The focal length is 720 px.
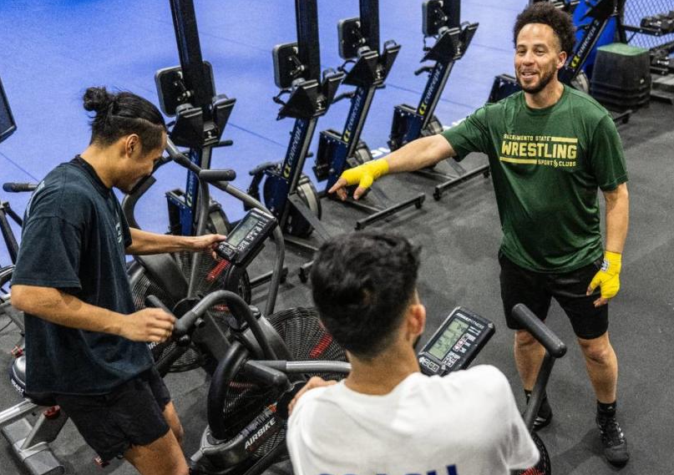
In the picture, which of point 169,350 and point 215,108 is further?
point 215,108

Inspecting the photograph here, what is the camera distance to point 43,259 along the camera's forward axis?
1.95 meters

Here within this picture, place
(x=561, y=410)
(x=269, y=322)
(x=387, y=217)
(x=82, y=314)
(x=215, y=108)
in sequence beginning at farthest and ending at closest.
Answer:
(x=387, y=217) > (x=215, y=108) > (x=561, y=410) > (x=269, y=322) > (x=82, y=314)

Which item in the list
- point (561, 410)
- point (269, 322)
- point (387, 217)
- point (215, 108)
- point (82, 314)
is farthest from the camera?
point (387, 217)

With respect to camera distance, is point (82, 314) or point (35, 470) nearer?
point (82, 314)

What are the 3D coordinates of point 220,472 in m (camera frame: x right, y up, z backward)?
(-0.43, -0.87, -2.66)

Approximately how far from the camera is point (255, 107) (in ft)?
23.4

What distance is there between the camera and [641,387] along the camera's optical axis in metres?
3.47

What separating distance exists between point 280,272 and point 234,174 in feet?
1.88

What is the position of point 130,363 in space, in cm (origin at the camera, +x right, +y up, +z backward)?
(-64, -39, -224)

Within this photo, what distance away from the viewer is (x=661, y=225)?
194 inches

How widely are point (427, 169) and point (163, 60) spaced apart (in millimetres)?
4021

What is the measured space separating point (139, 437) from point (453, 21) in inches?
161

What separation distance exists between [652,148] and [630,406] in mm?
3430

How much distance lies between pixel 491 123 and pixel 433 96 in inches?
110

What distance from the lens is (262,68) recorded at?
26.9 ft

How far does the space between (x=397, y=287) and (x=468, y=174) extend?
4.56 metres

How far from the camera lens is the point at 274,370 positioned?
2.04 meters

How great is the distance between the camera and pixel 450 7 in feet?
17.5

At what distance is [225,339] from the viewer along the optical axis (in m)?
3.12

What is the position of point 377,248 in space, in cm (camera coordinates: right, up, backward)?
(7, -2, -129)

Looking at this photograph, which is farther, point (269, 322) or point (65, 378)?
point (269, 322)

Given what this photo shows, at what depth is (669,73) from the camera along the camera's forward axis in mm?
7595
